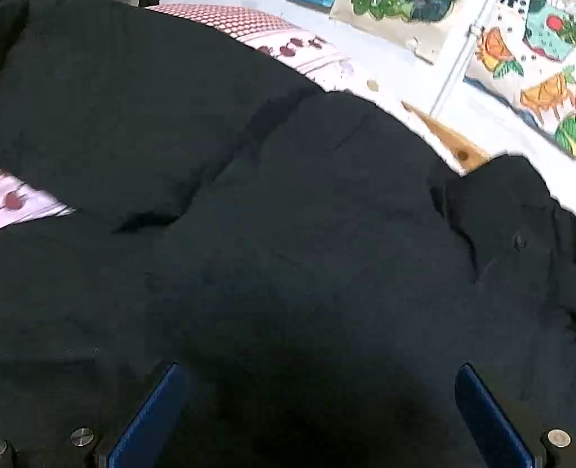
hey which is further back, the spot at pixel x=248, y=19 or the spot at pixel x=72, y=96
the spot at pixel x=248, y=19

What's the distance to the spot at pixel x=253, y=320 from the camera position?
17.1 centimetres

Give me the range from the camera to the spot at pixel x=532, y=85.
44.7 centimetres

How much distance lies between the spot at pixel x=379, y=334 and the spot at pixel x=333, y=263, point to point?
5.1 centimetres

